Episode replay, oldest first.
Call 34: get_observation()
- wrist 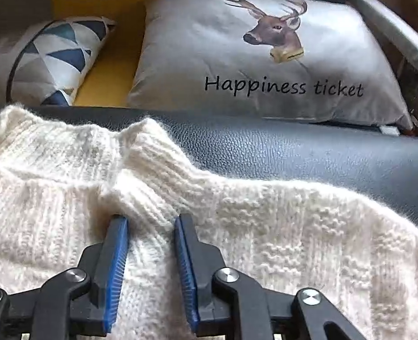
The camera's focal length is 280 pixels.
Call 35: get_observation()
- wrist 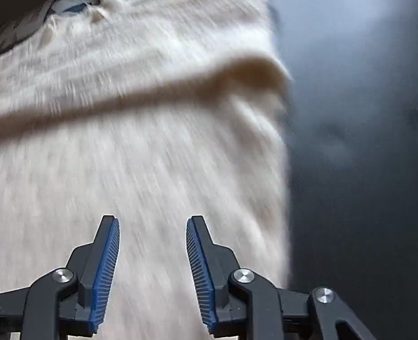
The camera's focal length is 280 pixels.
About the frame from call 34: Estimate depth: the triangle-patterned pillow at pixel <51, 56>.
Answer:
427 millimeters
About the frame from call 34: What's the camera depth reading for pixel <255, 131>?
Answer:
184 millimeters
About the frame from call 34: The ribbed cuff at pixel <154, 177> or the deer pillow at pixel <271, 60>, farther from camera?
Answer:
the deer pillow
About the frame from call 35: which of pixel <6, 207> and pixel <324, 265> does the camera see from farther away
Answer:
pixel <6, 207>
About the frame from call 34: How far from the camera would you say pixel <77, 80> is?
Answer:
460 millimeters
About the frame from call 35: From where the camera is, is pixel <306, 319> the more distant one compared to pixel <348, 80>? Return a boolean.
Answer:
false
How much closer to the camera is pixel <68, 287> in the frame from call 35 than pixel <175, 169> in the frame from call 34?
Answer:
67 millimeters
